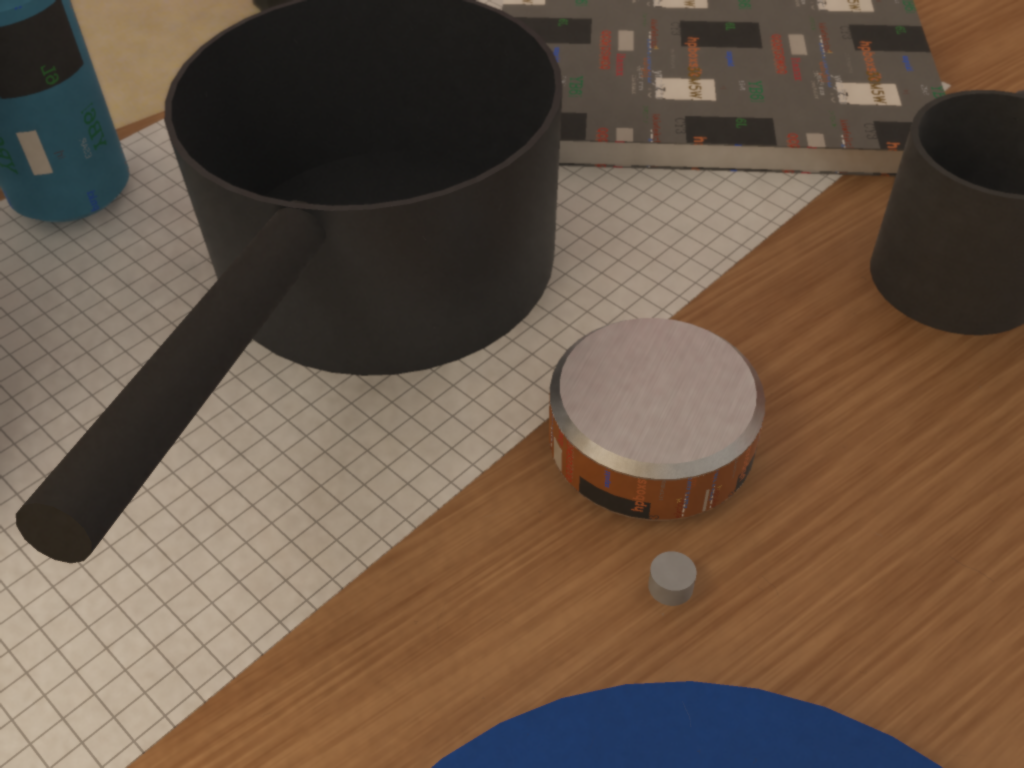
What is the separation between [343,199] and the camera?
55.3 centimetres

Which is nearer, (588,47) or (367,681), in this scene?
(367,681)

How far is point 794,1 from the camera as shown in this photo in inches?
25.73

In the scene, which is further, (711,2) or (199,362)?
(711,2)

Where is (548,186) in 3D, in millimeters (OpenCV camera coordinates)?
(16, -86, 463)

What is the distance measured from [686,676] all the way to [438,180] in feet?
0.976

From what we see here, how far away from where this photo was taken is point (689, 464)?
0.396 metres

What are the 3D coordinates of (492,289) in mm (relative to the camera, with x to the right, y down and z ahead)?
(-8, -41, 462)

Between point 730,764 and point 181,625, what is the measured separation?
7.91 inches

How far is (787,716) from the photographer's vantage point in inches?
13.65

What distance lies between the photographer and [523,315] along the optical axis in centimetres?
49.5

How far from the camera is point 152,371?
322 mm

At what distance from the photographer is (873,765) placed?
0.337 metres

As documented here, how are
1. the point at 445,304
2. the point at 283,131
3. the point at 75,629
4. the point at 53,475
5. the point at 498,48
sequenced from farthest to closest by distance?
1. the point at 283,131
2. the point at 498,48
3. the point at 445,304
4. the point at 75,629
5. the point at 53,475

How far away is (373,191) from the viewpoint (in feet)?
1.828

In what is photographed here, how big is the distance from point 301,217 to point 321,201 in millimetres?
155

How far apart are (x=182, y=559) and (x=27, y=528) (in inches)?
5.19

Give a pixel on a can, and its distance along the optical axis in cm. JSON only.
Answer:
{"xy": [655, 418], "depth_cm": 41.0}

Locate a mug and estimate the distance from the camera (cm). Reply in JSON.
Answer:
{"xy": [955, 223], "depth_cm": 44.9}
